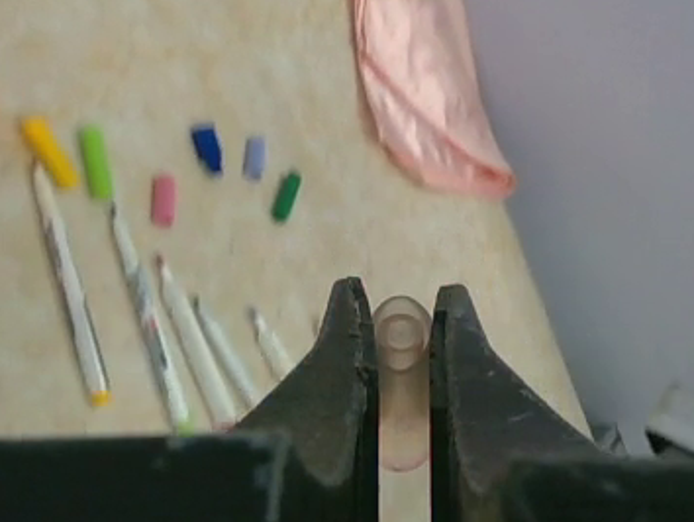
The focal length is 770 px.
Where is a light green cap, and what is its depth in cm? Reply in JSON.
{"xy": [95, 163], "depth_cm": 43.1}
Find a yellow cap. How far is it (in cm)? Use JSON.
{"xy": [48, 150], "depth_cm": 40.7}
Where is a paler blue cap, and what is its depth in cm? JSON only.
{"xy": [253, 157], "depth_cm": 54.3}
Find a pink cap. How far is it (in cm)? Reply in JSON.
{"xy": [165, 199], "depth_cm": 46.6}
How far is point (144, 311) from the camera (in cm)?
42.8
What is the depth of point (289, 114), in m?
0.60
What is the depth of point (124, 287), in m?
0.43
